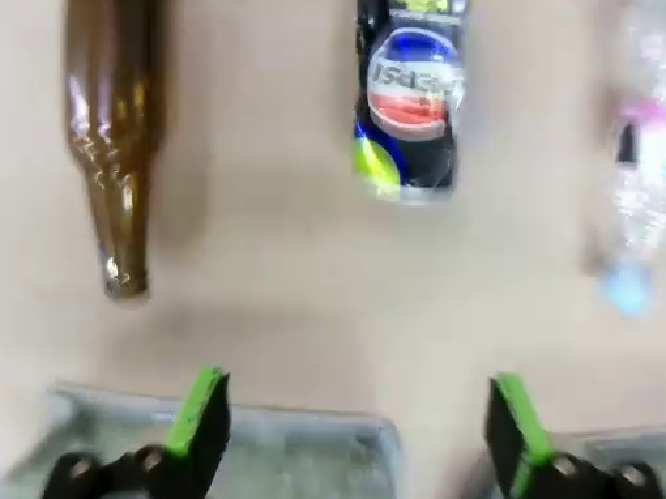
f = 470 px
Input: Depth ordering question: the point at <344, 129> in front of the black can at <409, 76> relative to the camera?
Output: no
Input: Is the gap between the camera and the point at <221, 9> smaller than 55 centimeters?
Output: yes
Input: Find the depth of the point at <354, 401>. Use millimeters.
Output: 314 millimeters
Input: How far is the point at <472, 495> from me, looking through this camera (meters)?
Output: 0.330 meters
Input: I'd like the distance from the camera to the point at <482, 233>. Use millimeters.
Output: 271 millimeters
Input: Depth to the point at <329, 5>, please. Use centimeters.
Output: 22.9 centimeters
